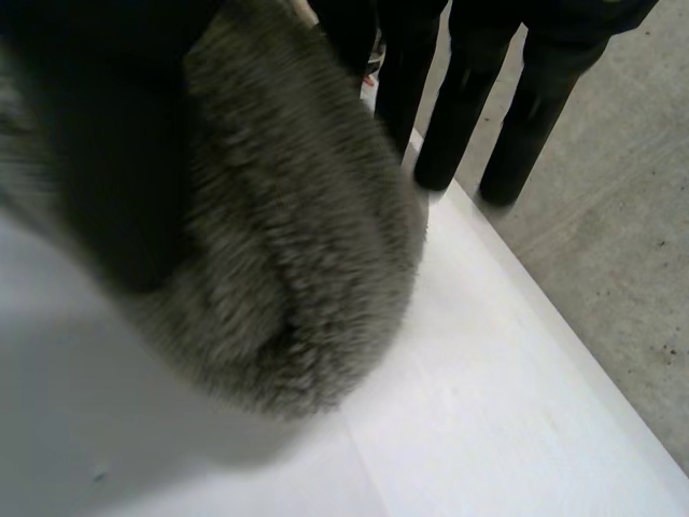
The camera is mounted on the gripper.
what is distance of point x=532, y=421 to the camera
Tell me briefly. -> Point x=532, y=421 appears at a camera distance of 25.0 cm.
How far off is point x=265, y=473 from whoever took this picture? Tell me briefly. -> The z-distance from the camera to point x=265, y=473 is 11.1 cm.
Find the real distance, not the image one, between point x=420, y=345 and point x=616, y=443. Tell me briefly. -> The distance of point x=420, y=345 from point x=616, y=443 is about 26.3 cm.
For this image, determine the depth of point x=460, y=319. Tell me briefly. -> The image puts point x=460, y=319 at a depth of 27.5 cm.
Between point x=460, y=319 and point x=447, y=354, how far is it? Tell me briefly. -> The estimated distance from point x=460, y=319 to point x=447, y=354 is 5.4 cm.
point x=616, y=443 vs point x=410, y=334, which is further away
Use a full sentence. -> Looking at point x=616, y=443 and point x=410, y=334, the one further back is point x=616, y=443.
